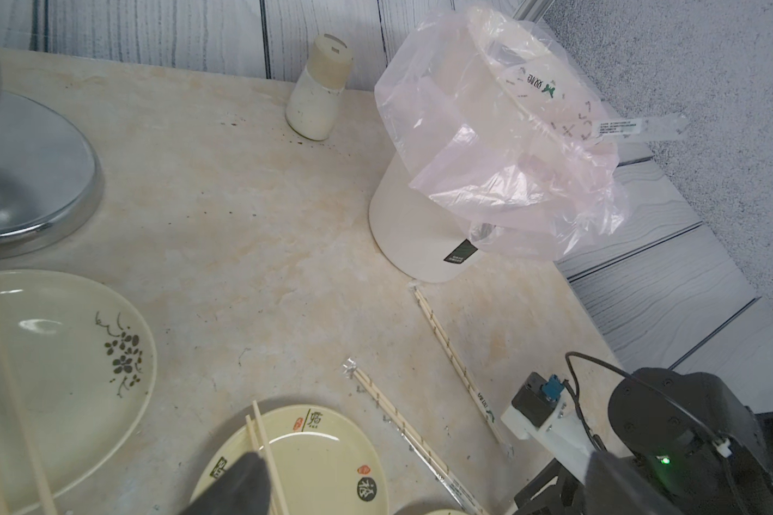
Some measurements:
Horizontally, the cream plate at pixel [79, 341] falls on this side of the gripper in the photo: left
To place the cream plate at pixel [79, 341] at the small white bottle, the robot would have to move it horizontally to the right in the image.
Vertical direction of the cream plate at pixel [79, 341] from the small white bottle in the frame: down
